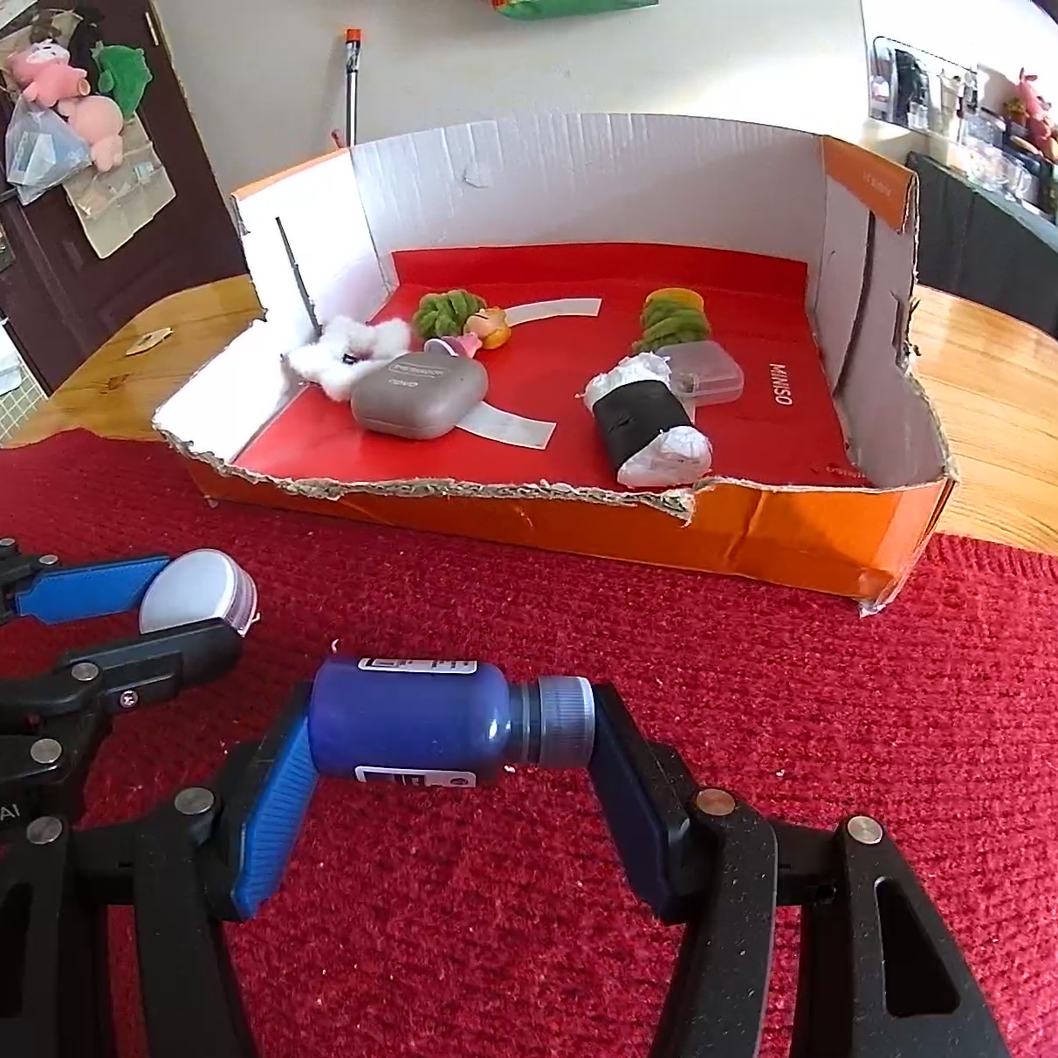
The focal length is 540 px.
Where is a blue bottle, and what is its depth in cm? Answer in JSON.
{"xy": [384, 718], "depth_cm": 9.9}
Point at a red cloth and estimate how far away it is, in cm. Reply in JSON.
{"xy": [456, 959], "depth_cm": 10.2}
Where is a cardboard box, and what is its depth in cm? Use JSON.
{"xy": [326, 226], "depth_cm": 25.9}
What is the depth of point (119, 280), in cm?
106.4
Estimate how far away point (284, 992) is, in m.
0.101
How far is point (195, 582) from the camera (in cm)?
14.7
